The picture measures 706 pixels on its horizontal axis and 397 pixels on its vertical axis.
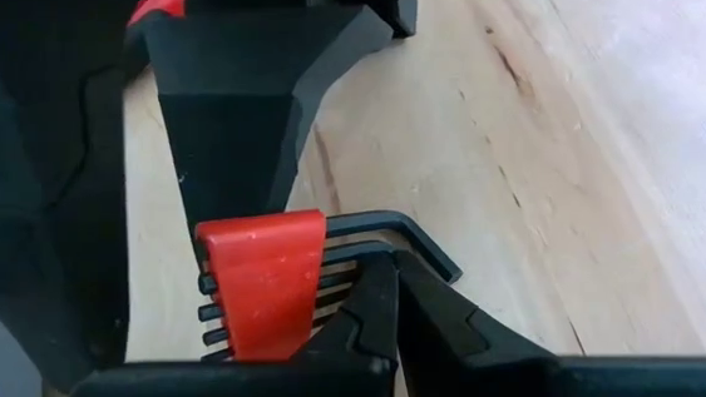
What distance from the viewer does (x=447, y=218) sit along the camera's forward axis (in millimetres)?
132

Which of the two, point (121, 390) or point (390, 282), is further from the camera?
point (390, 282)

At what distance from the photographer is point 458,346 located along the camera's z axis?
0.061m

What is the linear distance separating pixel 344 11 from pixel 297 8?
0.48 inches

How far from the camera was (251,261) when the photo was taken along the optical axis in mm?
92

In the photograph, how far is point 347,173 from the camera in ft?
0.492

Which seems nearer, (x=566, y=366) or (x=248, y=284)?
(x=566, y=366)

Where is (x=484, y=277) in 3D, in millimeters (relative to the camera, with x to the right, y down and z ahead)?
(39, 24, 120)

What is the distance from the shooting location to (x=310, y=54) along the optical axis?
0.340 ft

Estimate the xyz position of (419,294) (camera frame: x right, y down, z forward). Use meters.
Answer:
(0.013, 0.019, 0.080)

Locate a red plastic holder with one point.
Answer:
[262,298]

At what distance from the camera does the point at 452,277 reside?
117 millimetres

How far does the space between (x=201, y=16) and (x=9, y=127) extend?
6.8 cm

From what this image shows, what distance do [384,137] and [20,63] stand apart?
108 mm

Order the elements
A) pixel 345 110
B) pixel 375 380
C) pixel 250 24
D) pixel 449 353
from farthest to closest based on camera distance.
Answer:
pixel 345 110, pixel 250 24, pixel 449 353, pixel 375 380

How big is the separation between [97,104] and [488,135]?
0.113 metres

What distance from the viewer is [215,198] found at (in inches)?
4.50

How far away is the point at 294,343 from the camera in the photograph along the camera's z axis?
3.88 inches
